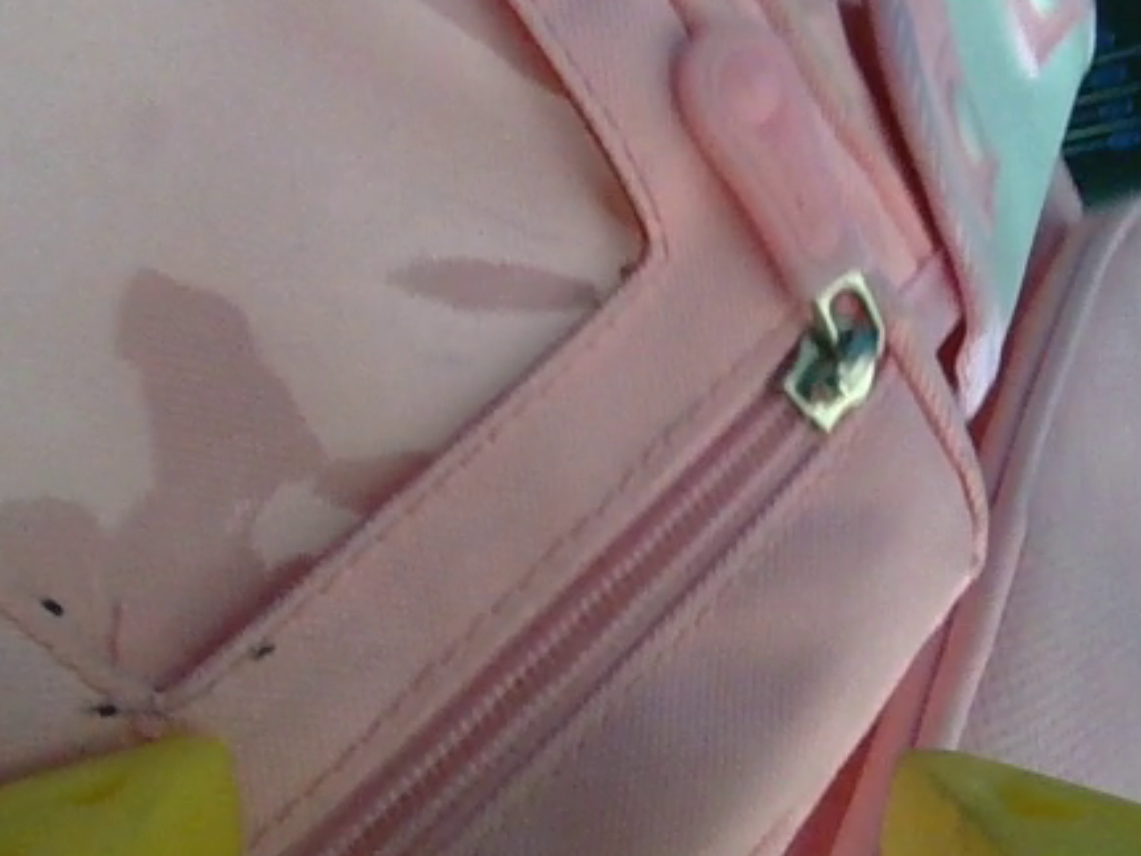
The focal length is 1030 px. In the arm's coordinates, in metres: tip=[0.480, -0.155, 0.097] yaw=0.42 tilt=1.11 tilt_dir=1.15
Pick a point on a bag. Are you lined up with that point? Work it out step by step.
Bag: pixel (555, 516)
Spot straight below the gripper: (487, 792)
Error right in the picture ≈ 0.007 m
Error up in the picture ≈ 0.026 m
Picture right, in the arm's axes = (cos(yaw), sin(yaw)) = (cos(0.42), sin(0.42)) = (0.913, 0.408)
Picture up, in the arm's axes = (-sin(yaw), cos(yaw)) = (-0.408, 0.913)
Move = error right × picture right + error up × picture up = 0.007 × (0.913, 0.408) + 0.026 × (-0.408, 0.913) = (-0.004, 0.027) m
Goal = tip + move = (0.480, -0.155) + (-0.004, 0.027) = (0.476, -0.128) m
Length of the move = √((-0.004)² + 0.027²) = 0.027 m
Lined up (within 0.02 m)? 0.027 ≥ 0.02, so no
